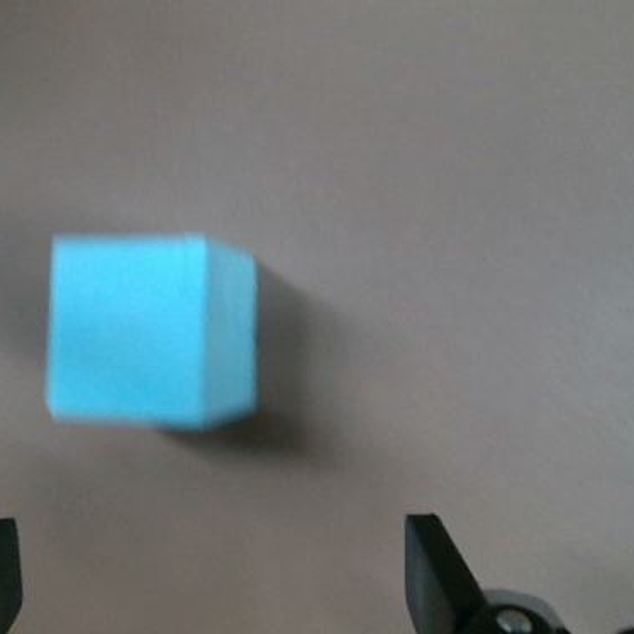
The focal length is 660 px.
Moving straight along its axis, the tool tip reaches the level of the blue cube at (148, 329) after 0.062 metres.
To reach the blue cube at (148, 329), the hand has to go left.
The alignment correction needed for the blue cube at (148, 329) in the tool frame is 0.025 metres to the left and 0.039 metres up.
